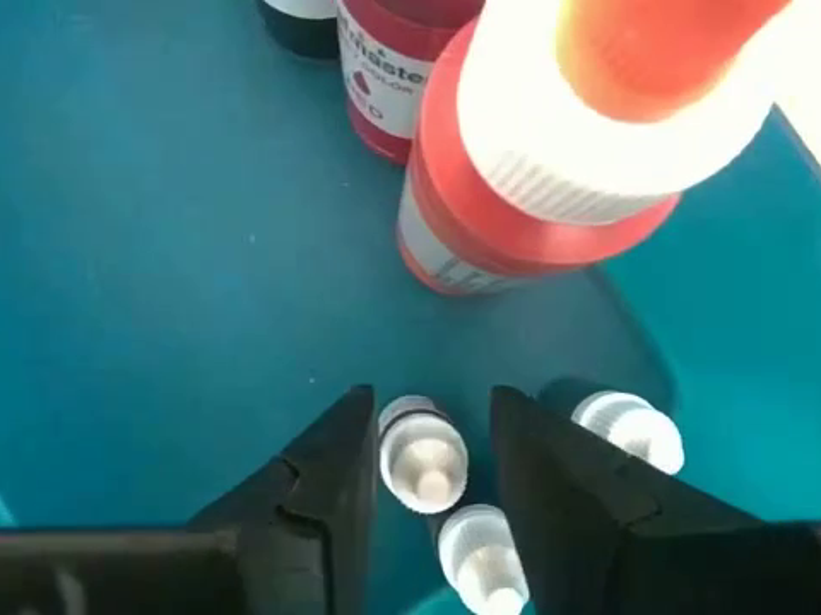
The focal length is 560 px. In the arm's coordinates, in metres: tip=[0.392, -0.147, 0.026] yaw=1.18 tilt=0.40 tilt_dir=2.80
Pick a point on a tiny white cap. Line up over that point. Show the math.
Tiny white cap: pixel (425, 460)
Going straight down, the gripper lands at: (424, 389)
Offset right in the picture ≈ -0.002 m
Offset up in the picture ≈ -0.011 m
Picture right, in the arm's axes = (cos(yaw), sin(yaw)) = (cos(1.18), sin(1.18)) = (0.381, 0.925)
Picture up, in the arm's axes = (-sin(yaw), cos(yaw)) = (-0.925, 0.381)
Move = offset right × picture right + offset up × picture up = -0.002 × (0.381, 0.925) + (-0.011) × (-0.925, 0.381) = (0.009, -0.006) m
New position = tip + move = (0.392, -0.147) + (0.009, -0.006) = (0.401, -0.153) m
Distance to move = √(0.009² + (-0.006)²) = 0.011 m
Already lined up (within 0.02 m)? 0.011 < 0.02, so yes
